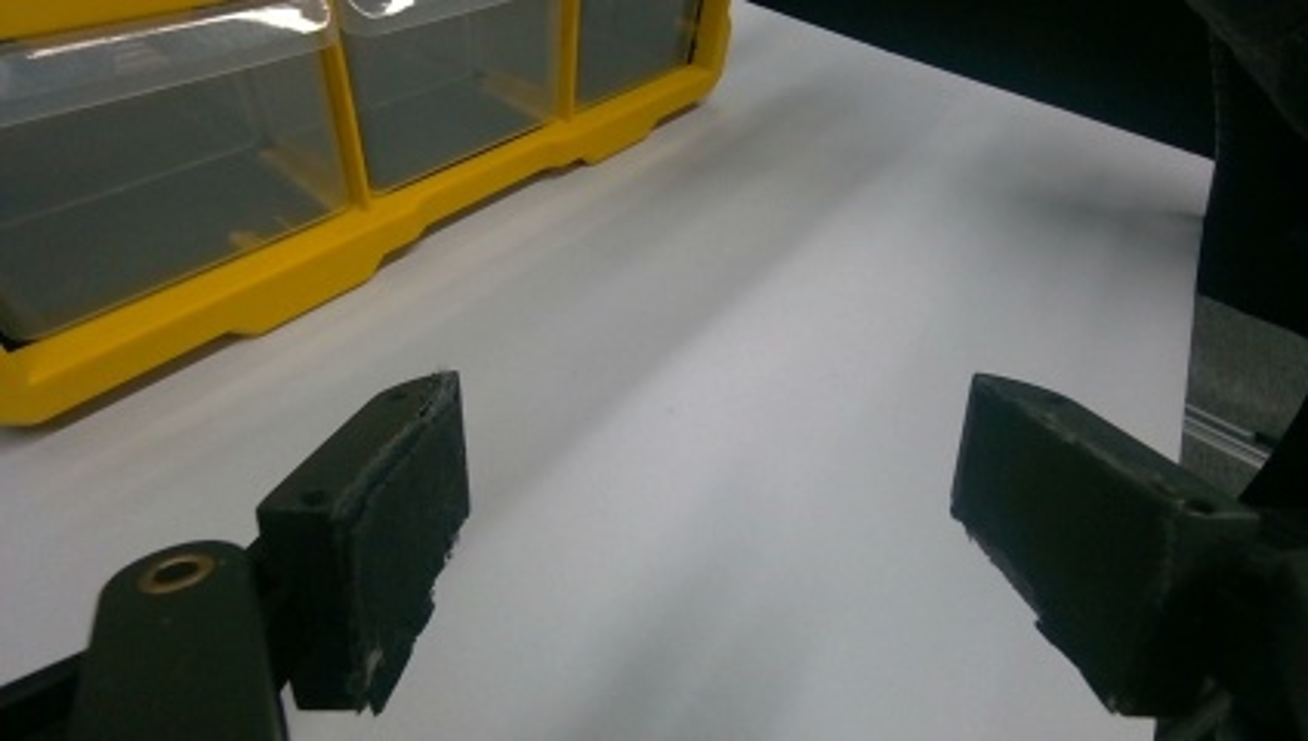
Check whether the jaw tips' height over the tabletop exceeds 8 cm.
yes

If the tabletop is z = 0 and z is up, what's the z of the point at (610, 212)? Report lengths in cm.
The point at (610, 212) is 0.0 cm above the tabletop.

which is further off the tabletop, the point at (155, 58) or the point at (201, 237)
Of the point at (155, 58) and the point at (201, 237), the point at (155, 58) is higher.

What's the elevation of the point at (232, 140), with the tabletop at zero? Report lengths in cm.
Relative to the tabletop, the height of the point at (232, 140) is 6.5 cm.

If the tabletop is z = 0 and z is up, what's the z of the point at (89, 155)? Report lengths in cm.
Measured up from the tabletop, the point at (89, 155) is at 7.3 cm.

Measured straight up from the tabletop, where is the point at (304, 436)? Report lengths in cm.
Relative to the tabletop, the height of the point at (304, 436) is 0.0 cm.

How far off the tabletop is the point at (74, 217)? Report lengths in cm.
Relative to the tabletop, the height of the point at (74, 217) is 5.7 cm.

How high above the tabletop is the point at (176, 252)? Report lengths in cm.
Relative to the tabletop, the height of the point at (176, 252) is 3.4 cm.

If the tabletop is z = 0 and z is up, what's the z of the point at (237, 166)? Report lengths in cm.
Relative to the tabletop, the height of the point at (237, 166) is 5.6 cm.

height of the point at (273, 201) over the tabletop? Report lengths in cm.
Measured up from the tabletop, the point at (273, 201) is at 3.8 cm.

